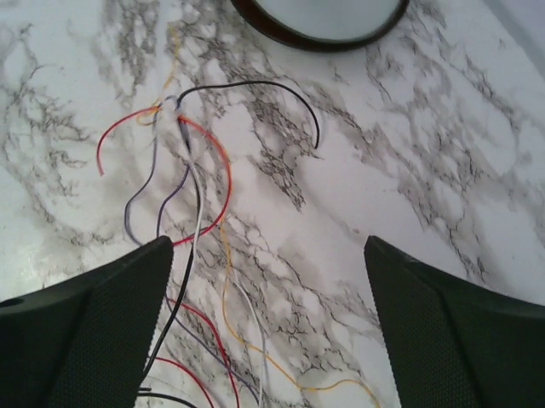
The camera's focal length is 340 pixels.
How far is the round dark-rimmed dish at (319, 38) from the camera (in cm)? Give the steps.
True size ≈ 14.7 cm
Edges: (251, 25), (394, 25)
Size in pixels = 394 − 251 = 143 px
Distance from the camera = focal length × true size / size in pixels = 340 × 14.7 / 143 = 35.0 cm
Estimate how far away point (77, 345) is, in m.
0.077
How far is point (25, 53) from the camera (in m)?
0.335
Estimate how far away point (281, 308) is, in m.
0.293
